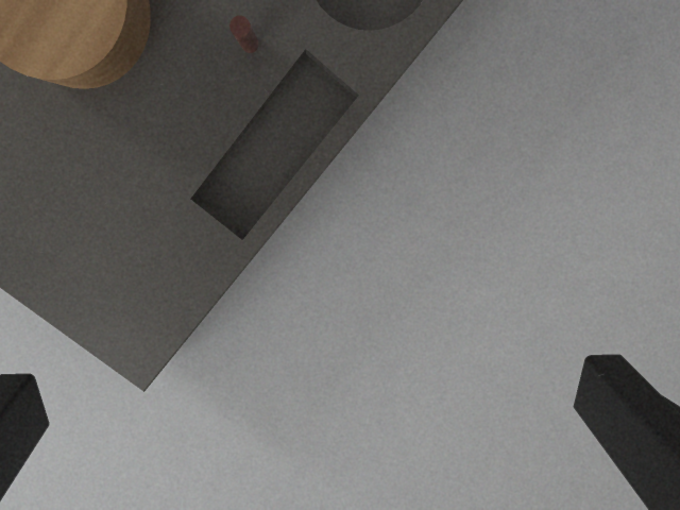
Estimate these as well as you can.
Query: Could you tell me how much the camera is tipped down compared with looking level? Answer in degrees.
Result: about 78 deg
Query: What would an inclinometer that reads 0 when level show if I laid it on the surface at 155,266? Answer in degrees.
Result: about 0 deg
